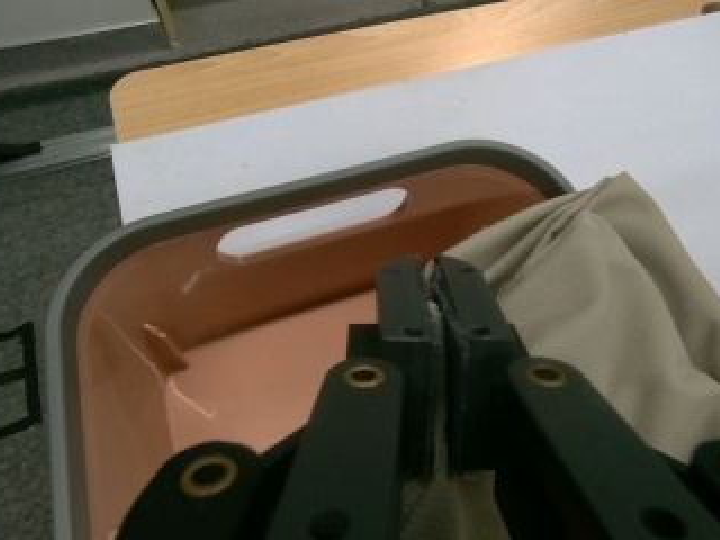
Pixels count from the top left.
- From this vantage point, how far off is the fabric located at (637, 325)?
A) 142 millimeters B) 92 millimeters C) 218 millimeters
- A)
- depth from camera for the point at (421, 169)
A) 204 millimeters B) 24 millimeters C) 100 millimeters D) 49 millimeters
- A)
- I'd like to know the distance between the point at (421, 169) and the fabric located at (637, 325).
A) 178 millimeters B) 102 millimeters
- B)
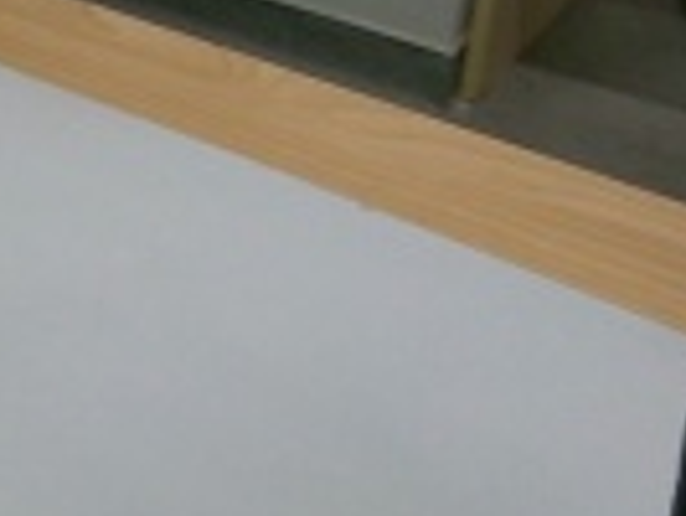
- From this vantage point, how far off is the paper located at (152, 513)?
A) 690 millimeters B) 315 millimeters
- B)
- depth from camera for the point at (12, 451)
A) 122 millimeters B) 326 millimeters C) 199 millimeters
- B)
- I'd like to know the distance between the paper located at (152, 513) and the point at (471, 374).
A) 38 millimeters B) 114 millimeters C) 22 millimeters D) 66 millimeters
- B)
